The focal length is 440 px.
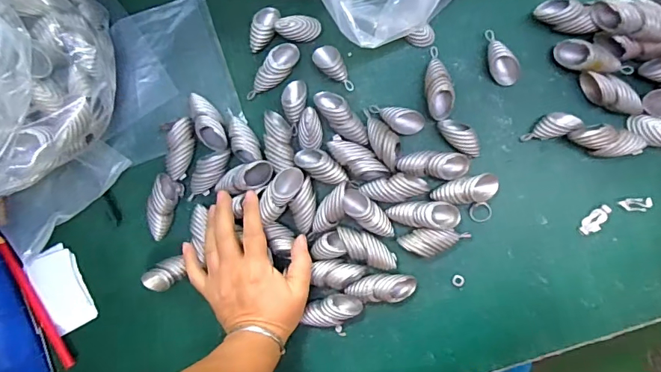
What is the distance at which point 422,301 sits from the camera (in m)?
0.436

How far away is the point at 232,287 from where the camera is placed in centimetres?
40.6

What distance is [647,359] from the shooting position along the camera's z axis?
106.5 centimetres

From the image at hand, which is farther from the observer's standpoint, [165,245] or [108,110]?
[165,245]

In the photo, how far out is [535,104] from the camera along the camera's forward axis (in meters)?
0.432

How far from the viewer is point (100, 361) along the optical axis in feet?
1.552

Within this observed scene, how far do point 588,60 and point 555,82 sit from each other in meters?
0.033

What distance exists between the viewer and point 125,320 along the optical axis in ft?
1.558

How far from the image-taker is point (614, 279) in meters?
0.415

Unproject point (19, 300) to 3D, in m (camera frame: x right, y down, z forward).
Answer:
(-0.340, 0.126, 0.479)

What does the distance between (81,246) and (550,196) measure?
0.493m

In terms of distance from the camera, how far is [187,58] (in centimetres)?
46.9

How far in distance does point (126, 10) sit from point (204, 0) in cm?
8.9

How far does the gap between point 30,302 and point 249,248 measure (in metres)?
0.266

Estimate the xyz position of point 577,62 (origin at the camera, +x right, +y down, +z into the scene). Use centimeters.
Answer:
(23.2, -11.6, 41.1)

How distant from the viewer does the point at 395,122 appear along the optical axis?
1.414 ft

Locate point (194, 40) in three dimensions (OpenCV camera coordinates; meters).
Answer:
(-0.145, -0.155, 0.467)

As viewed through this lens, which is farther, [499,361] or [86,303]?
[86,303]

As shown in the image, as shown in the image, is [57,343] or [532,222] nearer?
[532,222]

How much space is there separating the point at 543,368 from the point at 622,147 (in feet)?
2.968

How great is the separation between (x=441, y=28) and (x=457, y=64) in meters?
0.039
